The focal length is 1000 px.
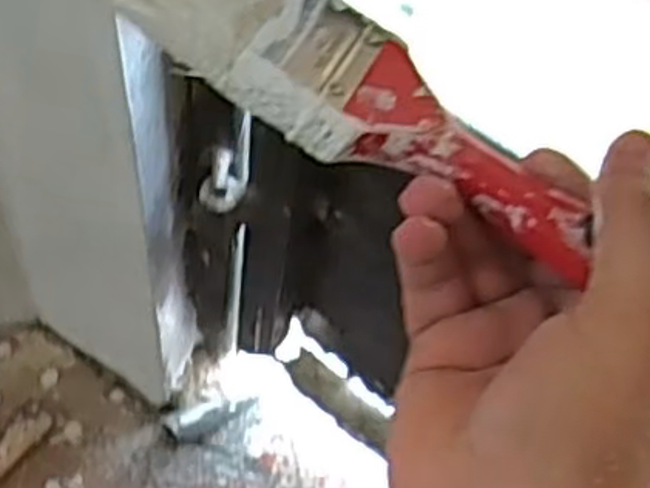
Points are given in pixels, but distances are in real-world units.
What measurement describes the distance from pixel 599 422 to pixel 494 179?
7.4 centimetres

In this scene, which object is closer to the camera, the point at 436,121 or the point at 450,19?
the point at 436,121

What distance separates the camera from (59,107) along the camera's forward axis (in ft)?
1.704

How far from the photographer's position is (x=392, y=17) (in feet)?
4.056

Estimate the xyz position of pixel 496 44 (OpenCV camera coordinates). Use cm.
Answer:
(21.4, -25.0, 125.2)

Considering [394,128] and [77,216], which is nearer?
[394,128]

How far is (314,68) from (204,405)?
560 millimetres

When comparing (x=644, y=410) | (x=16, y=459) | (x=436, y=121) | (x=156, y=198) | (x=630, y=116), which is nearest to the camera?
(x=644, y=410)

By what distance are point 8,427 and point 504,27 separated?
31.06 inches

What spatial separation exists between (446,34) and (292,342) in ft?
1.977

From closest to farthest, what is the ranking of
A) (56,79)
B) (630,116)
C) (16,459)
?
1. (56,79)
2. (16,459)
3. (630,116)

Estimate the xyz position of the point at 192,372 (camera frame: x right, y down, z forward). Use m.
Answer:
(-0.110, 0.106, 0.821)

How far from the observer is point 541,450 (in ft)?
0.844

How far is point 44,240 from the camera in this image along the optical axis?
0.684 m

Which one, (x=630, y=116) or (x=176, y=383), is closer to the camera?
(x=176, y=383)

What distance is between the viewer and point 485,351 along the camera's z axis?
0.303 m

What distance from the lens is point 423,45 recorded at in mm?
1239

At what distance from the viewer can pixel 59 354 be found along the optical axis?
0.828 meters

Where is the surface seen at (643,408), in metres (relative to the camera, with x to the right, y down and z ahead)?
(0.080, 0.041, 0.261)

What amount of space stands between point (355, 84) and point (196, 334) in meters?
0.549

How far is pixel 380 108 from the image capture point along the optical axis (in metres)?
0.282

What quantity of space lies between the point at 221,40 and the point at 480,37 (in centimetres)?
102.9

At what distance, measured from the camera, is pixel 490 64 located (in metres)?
1.244
